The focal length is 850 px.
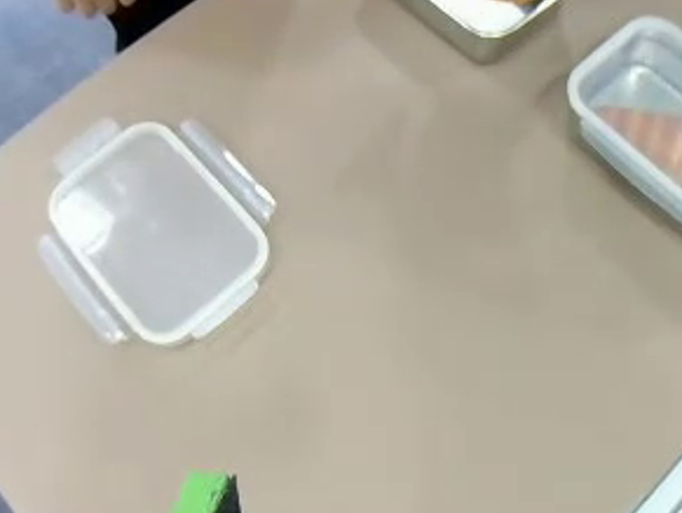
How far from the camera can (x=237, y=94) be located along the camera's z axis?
2.464ft

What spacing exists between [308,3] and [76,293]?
342mm

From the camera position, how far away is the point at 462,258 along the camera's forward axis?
0.677 meters

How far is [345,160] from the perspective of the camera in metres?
0.717

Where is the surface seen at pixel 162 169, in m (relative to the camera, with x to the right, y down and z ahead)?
(-0.155, -0.074, 0.722)

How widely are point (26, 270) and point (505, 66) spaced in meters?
0.457

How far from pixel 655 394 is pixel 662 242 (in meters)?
0.131

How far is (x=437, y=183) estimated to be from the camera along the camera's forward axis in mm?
703

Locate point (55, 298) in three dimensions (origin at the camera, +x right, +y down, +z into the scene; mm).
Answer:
(-241, 35, 690)

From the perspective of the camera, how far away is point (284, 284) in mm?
679

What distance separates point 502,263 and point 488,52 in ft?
0.624

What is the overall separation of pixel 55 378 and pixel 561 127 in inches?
18.74

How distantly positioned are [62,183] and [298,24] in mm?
260

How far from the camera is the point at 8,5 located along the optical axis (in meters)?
1.988

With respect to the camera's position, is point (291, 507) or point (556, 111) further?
point (556, 111)

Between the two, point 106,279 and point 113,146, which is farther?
point 113,146

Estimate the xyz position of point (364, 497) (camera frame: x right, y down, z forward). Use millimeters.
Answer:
(14, 177, 610)

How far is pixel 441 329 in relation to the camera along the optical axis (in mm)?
655

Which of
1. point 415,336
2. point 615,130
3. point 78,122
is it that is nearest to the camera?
point 415,336

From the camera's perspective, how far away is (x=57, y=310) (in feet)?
2.253

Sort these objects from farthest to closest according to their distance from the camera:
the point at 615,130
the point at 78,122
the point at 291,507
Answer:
the point at 78,122 → the point at 615,130 → the point at 291,507

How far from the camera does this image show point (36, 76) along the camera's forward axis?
6.219 feet

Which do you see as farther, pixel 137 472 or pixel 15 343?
pixel 15 343
